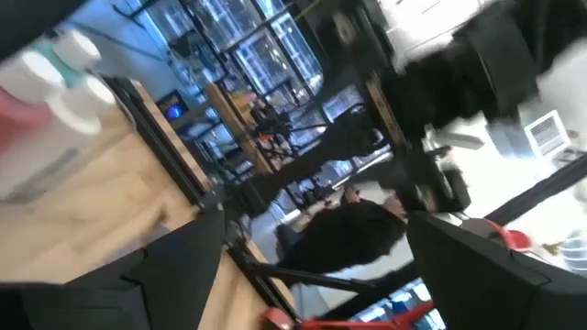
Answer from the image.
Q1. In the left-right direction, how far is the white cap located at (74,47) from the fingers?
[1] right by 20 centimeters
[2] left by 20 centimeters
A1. 2

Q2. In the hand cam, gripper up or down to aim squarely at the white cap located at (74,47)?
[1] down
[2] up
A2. 2

